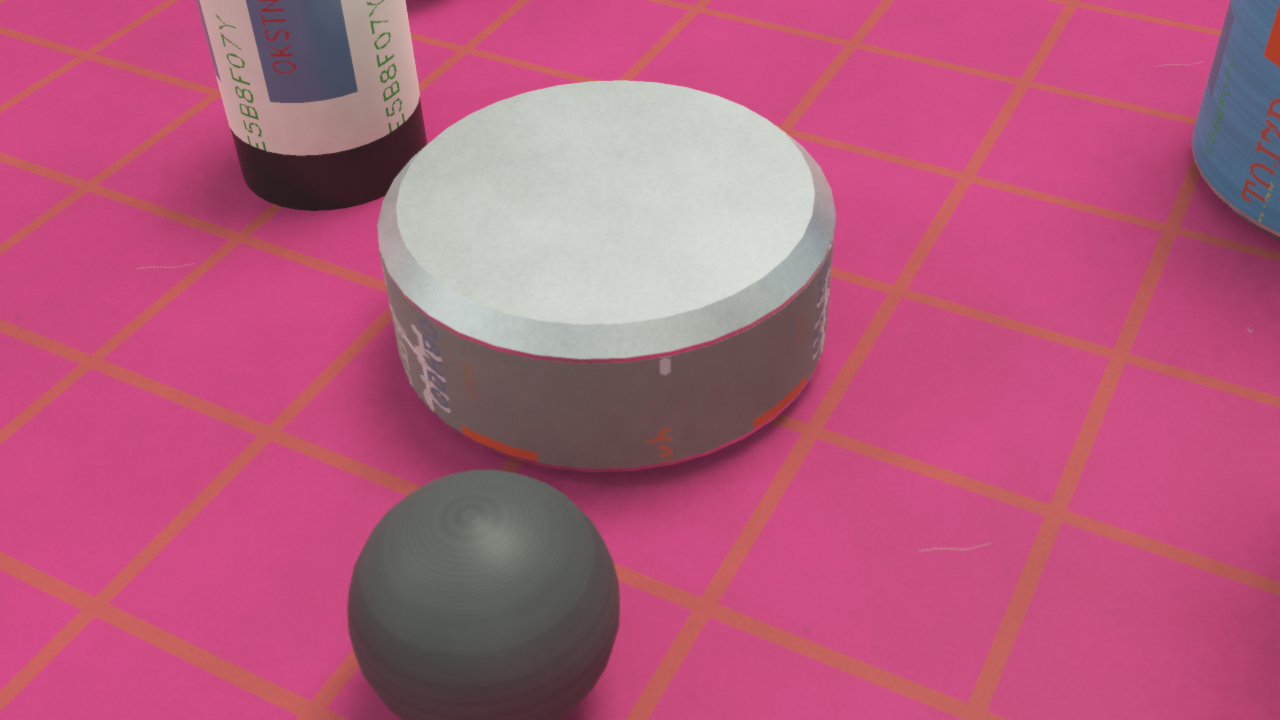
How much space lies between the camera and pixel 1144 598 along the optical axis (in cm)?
22.6

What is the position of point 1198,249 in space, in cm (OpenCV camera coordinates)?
(11.8, -2.3, 29.4)

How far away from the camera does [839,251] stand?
297 mm

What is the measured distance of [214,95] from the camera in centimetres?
35.2

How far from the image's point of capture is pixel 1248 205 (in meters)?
0.293

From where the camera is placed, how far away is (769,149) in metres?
0.264

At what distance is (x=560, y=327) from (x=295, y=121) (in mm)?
103

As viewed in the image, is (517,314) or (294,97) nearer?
(517,314)

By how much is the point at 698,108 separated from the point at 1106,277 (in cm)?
9.2

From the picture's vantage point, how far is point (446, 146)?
0.268 m

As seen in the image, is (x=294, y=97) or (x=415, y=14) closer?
(x=294, y=97)

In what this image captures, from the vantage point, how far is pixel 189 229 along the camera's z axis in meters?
0.309

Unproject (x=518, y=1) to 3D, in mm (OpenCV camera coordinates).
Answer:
(-34, -100, 384)

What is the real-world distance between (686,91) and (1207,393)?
0.382 ft

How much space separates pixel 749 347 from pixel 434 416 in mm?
65

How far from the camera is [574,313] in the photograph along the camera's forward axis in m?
0.229

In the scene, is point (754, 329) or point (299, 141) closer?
point (754, 329)
